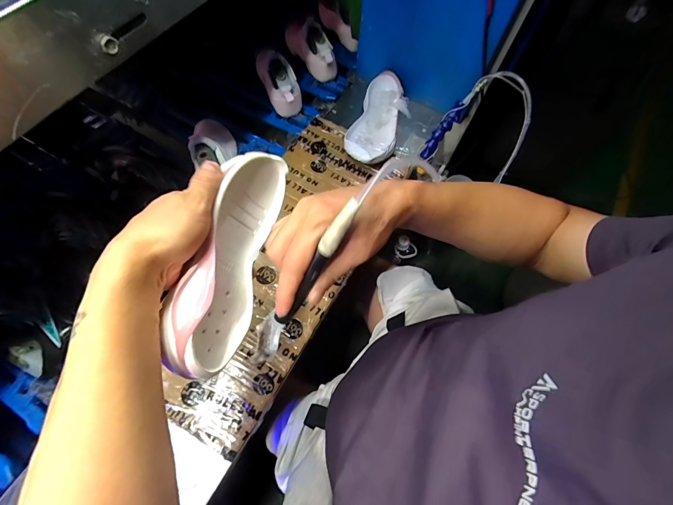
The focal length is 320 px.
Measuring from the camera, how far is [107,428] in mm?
195

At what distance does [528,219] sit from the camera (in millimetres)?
338

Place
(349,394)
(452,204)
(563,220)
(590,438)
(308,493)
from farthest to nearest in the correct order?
(308,493) → (349,394) → (563,220) → (452,204) → (590,438)

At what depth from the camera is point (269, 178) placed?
1.224ft

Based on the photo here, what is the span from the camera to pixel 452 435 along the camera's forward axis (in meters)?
0.238

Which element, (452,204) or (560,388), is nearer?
(560,388)

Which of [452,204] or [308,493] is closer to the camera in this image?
[452,204]

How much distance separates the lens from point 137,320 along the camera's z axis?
0.232m

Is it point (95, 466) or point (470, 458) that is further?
point (470, 458)

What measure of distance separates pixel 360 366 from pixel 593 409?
1.005 feet

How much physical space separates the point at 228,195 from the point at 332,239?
0.145 m

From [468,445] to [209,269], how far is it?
0.242 meters

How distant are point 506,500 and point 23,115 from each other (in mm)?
474

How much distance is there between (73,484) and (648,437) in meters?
0.286

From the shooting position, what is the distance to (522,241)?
345mm

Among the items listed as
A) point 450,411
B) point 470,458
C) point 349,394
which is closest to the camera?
point 470,458

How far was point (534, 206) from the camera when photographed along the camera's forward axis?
348 millimetres

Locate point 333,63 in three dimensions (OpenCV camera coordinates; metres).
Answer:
(-0.007, -0.451, 0.771)

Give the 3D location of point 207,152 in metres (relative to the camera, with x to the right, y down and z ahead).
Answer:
(-0.240, -0.186, 0.603)

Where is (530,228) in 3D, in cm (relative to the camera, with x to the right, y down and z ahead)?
(20.3, -2.5, 33.9)

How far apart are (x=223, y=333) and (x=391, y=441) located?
0.184 meters

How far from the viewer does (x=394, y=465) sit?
10.41 inches

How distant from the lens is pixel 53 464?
181mm
